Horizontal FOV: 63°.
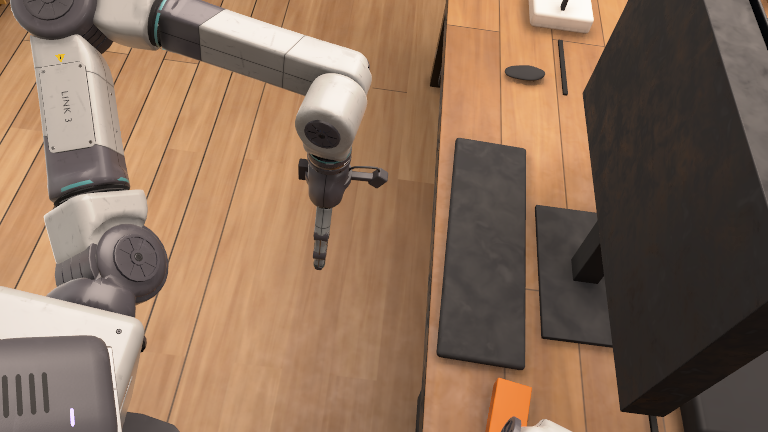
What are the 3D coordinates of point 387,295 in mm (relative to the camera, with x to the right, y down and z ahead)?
(11, 254, 2007)

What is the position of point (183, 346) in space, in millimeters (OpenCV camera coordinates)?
(-592, 385, 1850)

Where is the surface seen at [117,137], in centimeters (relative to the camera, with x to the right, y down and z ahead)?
(-34.5, -10.2, 81.3)

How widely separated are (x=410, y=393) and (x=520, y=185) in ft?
2.617

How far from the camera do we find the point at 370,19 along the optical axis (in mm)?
2759

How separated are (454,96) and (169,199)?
1.127m

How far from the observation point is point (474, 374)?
3.637ft

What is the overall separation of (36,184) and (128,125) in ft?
1.225

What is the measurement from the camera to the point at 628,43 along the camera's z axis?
1074mm

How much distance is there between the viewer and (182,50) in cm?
82.6

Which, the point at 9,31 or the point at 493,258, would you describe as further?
the point at 9,31

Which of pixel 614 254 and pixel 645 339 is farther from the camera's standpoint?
pixel 614 254

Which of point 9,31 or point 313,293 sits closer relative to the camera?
point 313,293

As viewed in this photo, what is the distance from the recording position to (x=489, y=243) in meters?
1.245

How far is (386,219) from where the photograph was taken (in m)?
2.172

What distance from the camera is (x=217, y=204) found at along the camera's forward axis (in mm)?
2141

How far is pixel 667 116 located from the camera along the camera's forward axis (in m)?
0.891

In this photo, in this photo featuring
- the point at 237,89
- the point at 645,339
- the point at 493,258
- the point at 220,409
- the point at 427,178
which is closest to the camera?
the point at 645,339

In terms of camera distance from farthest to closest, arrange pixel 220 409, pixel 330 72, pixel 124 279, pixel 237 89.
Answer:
pixel 237 89 > pixel 220 409 > pixel 330 72 > pixel 124 279

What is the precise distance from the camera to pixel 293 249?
207.0 centimetres

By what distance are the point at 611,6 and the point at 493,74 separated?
0.478m

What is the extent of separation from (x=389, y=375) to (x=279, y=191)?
0.756 meters

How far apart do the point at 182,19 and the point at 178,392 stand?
1.281 metres
